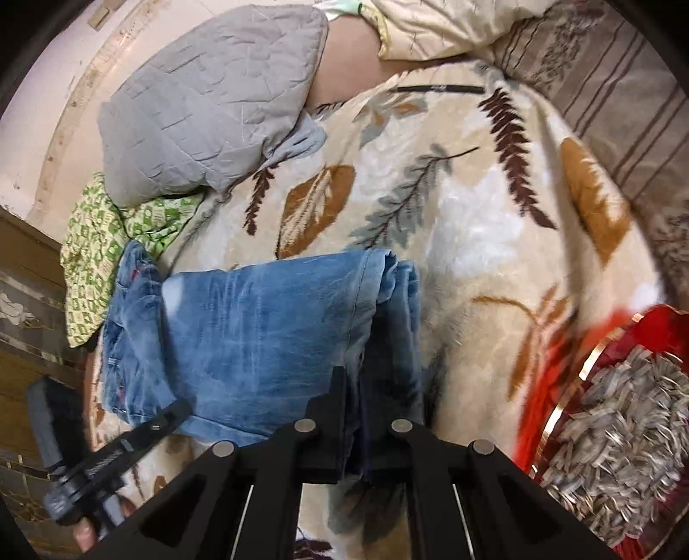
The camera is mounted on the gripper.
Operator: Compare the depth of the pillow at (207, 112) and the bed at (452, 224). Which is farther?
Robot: pillow
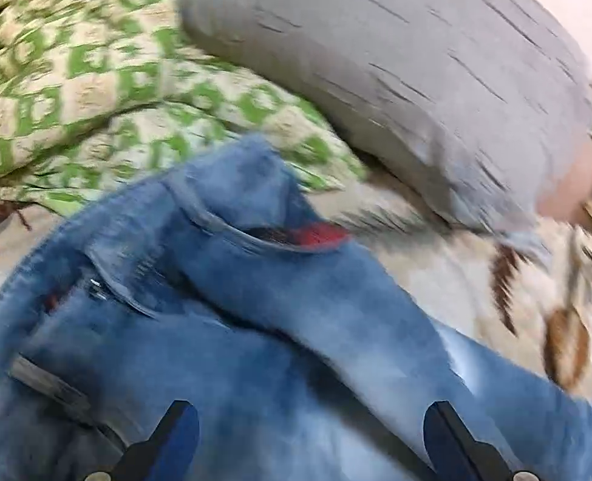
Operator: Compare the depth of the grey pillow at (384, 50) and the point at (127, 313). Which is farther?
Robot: grey pillow at (384, 50)
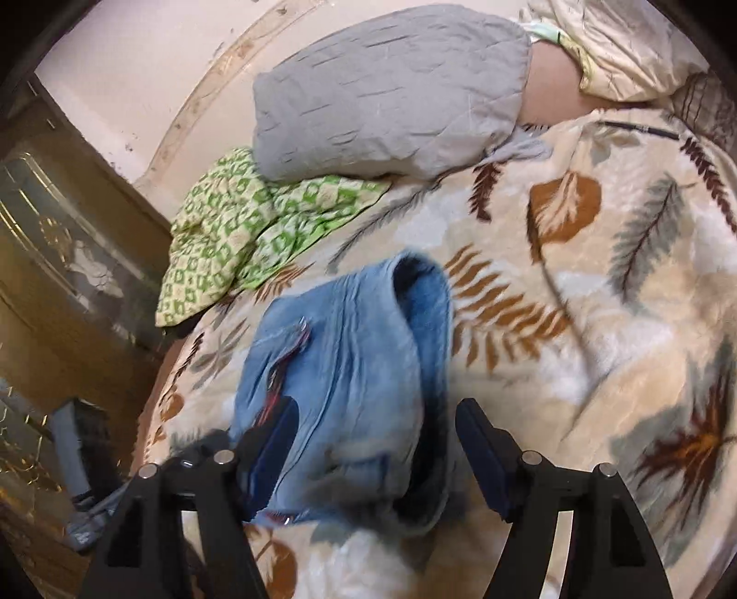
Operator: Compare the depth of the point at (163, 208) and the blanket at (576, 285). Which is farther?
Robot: point at (163, 208)
